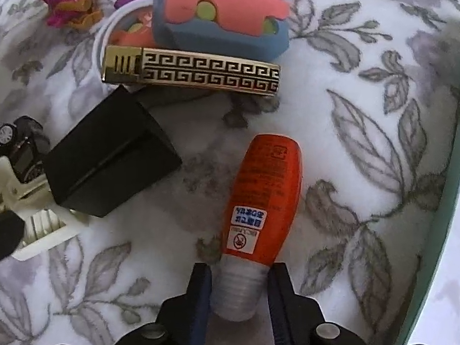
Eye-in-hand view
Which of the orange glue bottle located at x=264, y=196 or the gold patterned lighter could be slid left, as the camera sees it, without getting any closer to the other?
the gold patterned lighter
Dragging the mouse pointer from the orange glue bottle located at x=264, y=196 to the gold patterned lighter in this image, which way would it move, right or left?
left
